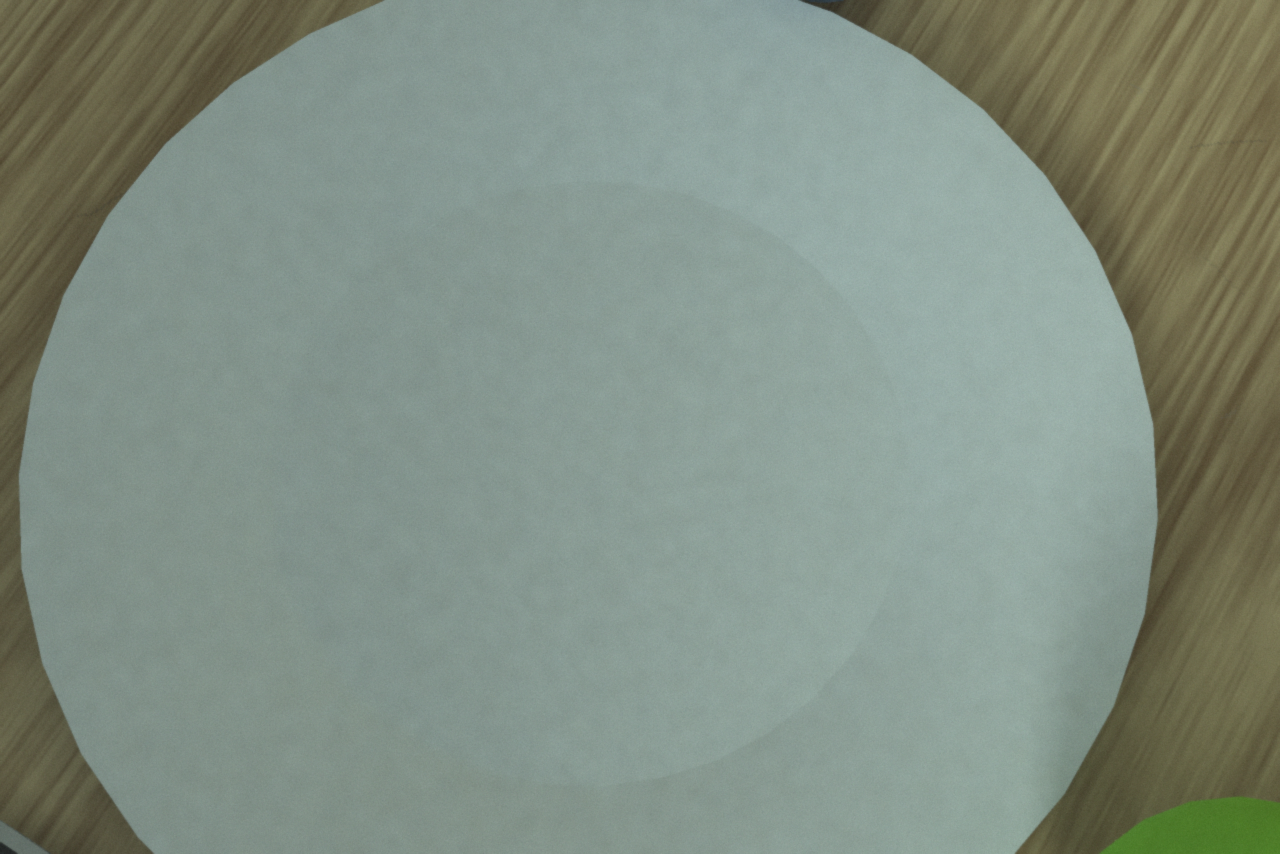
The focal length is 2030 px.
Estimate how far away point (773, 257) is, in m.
0.494
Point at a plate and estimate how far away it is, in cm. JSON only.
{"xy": [588, 451], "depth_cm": 47.7}
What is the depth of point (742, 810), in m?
0.444
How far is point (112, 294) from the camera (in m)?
0.480
